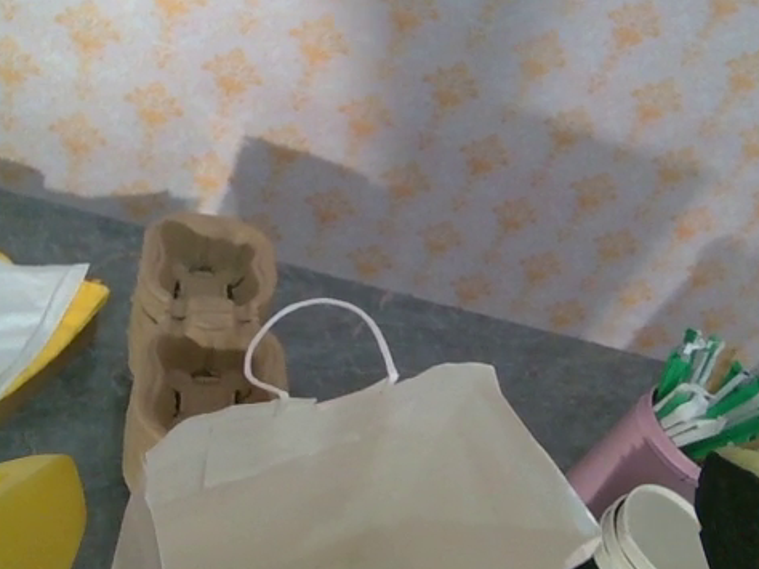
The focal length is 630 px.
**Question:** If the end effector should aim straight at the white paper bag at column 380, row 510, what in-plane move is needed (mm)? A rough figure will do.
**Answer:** left by 4 / down by 285

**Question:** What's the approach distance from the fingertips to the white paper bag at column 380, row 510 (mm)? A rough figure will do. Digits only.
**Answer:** 250

